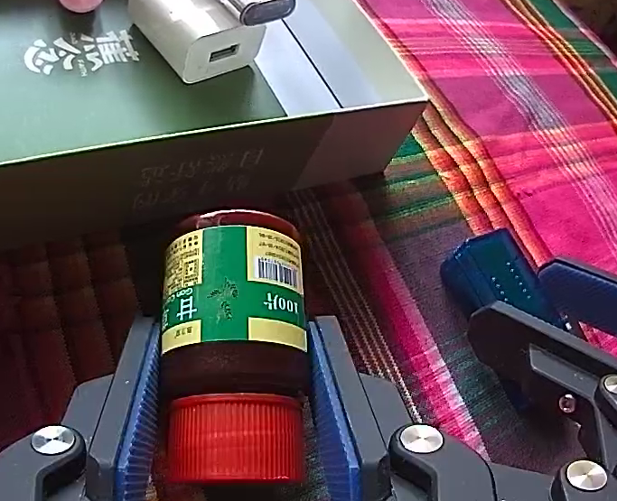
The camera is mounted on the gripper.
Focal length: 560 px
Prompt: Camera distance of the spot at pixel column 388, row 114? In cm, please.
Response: Around 15.6 cm.

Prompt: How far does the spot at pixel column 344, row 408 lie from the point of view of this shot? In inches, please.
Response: The spot at pixel column 344, row 408 sits about 3.7 in away.

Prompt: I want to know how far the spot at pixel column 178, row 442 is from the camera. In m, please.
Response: 0.103 m, roughly.

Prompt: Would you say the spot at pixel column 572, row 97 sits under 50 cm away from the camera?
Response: yes

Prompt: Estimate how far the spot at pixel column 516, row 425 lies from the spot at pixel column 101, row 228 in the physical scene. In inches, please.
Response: I get 5.2 in.

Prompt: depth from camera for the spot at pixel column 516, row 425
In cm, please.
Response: It's roughly 15.4 cm from the lens.

